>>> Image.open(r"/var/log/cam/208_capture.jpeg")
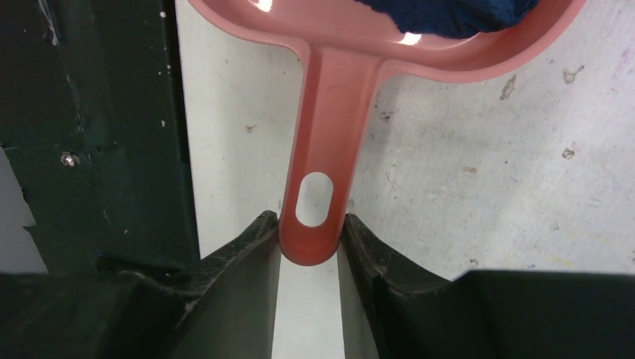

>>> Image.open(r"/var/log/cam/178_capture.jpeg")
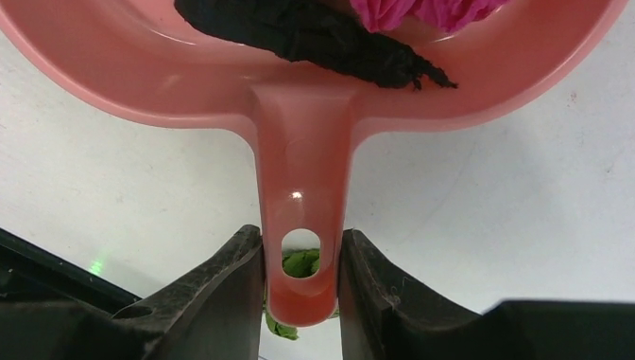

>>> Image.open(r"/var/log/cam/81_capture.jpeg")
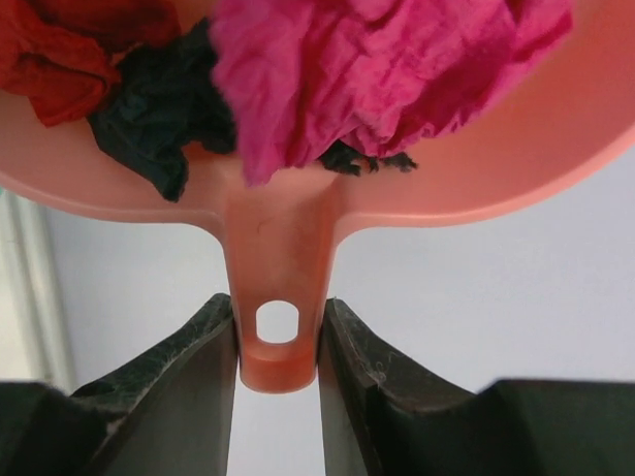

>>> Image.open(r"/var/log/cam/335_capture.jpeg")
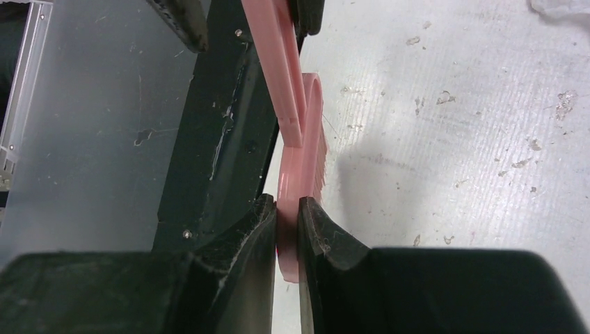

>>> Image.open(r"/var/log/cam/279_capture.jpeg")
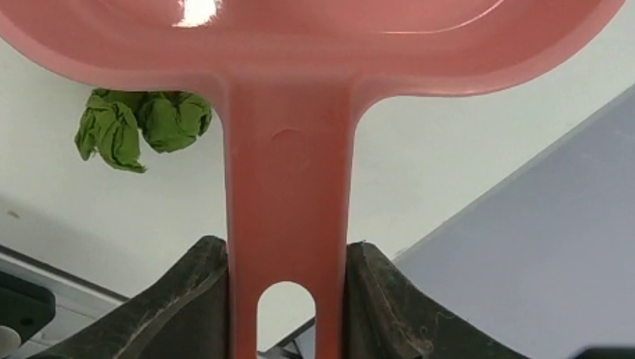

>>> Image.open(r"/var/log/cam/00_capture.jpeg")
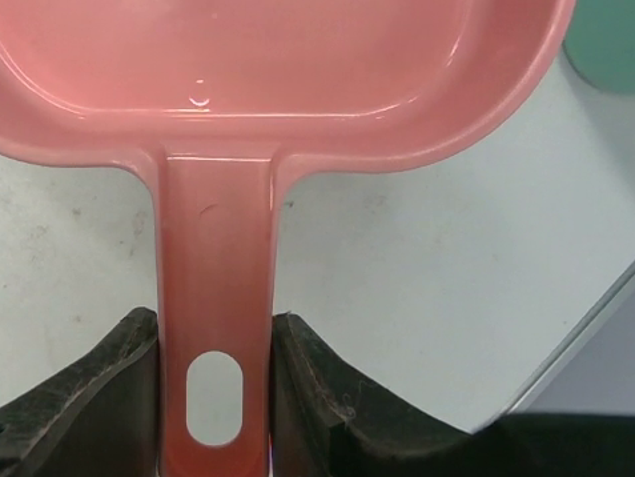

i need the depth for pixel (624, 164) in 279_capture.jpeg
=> 36.5 centimeters
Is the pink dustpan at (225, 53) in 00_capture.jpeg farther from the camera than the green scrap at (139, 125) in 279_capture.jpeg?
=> no
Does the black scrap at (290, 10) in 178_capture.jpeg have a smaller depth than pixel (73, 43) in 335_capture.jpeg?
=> yes
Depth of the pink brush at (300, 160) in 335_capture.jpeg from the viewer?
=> 13.6 centimeters
